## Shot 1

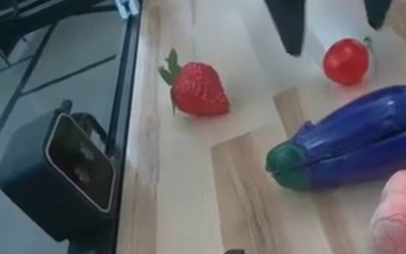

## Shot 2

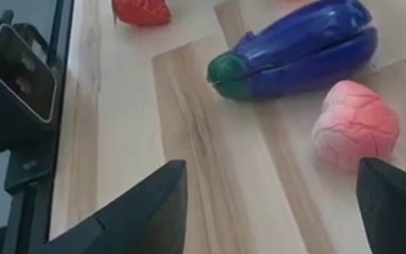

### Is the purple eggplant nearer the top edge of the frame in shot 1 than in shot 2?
no

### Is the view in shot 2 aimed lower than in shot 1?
yes

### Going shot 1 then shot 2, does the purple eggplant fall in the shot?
no

